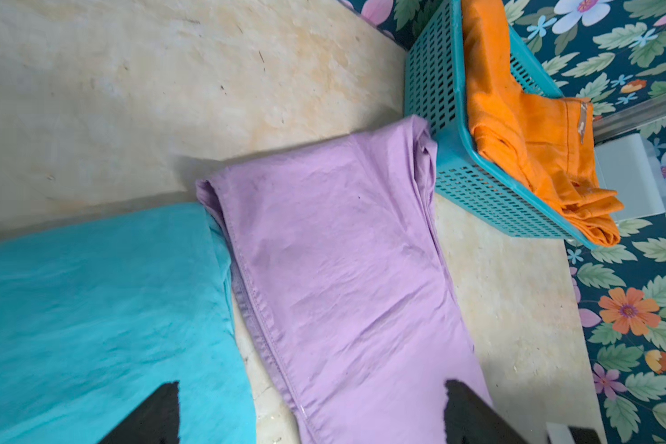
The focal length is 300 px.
Which side of the fingers is the basket at [474, 183] on, and how far over in centimeters? Leave out the unit. Positive means left.
-17.9
Would the gripper still be short of the basket at [474, 183] after advancing 15 centimeters in the direction it points?
yes
